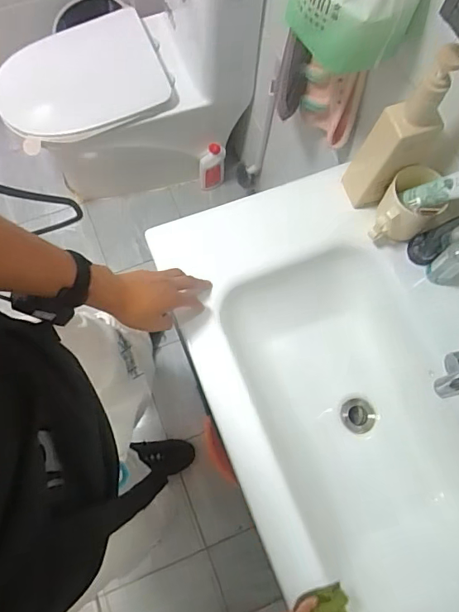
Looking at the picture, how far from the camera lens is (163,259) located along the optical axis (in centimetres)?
77.8

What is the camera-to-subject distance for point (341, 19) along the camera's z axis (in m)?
0.597

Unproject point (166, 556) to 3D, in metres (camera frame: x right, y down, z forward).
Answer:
(-0.186, 0.738, 1.375)

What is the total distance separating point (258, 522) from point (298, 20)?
28.56 inches

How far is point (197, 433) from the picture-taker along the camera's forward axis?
1.444m

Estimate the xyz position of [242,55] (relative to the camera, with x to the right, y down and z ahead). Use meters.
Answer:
(0.037, -0.710, 1.303)

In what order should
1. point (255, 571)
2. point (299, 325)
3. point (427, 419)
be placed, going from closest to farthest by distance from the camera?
point (427, 419), point (299, 325), point (255, 571)

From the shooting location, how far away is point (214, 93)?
1416 millimetres

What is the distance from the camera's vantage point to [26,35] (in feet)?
5.166

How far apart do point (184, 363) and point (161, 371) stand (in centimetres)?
8.4

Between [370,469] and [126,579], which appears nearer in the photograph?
[370,469]

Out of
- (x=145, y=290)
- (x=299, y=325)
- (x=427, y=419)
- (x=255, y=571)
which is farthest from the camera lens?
(x=255, y=571)

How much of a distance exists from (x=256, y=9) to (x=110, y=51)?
43.7cm

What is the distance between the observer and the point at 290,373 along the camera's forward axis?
2.853 ft

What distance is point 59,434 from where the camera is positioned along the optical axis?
430mm

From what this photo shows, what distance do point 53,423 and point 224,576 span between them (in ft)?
3.653

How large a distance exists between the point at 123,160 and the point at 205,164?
0.268 metres

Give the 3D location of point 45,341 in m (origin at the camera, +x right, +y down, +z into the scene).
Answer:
(-0.212, 0.040, 0.530)

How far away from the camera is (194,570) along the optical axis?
134.0 centimetres

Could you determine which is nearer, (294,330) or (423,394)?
(423,394)

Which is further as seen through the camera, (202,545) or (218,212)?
(202,545)

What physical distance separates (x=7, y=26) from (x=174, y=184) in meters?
0.759

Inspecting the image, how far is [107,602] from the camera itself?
1.310m
